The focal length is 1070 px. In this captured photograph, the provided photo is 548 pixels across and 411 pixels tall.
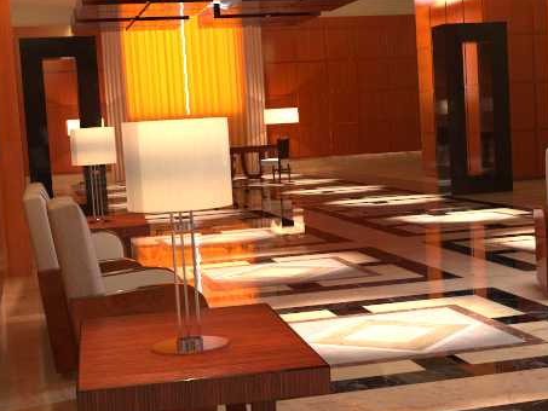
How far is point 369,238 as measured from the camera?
10842mm

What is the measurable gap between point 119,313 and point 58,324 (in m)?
1.13

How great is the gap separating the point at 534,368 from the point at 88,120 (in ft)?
33.5

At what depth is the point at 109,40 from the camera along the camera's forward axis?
25649 mm

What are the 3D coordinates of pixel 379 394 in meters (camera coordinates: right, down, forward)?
(0.47, 0.85, 4.78)

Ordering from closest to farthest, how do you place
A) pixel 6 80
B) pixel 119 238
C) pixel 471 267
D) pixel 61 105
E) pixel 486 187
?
pixel 119 238, pixel 471 267, pixel 6 80, pixel 486 187, pixel 61 105

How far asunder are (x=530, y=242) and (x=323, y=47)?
58.0 feet

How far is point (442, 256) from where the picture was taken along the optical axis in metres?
9.17

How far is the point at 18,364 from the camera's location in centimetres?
592

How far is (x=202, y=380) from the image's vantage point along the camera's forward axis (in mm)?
3045

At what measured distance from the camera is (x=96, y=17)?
64.5 ft

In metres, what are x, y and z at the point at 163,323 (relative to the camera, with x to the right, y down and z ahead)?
(-0.40, 0.43, 3.94)

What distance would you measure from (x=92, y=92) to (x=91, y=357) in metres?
11.3

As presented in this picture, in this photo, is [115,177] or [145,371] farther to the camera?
[115,177]

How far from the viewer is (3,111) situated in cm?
946

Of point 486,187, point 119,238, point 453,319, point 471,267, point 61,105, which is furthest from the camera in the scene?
point 61,105

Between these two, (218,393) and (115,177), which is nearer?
(218,393)

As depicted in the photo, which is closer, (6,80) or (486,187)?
(6,80)

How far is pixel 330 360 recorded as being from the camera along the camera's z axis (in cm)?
551

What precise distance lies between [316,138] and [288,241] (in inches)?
634

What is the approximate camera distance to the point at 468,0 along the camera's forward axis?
18141 millimetres

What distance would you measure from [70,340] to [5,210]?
4350 millimetres

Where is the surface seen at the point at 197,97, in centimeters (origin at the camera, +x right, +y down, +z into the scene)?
(-184, -263, 2620)
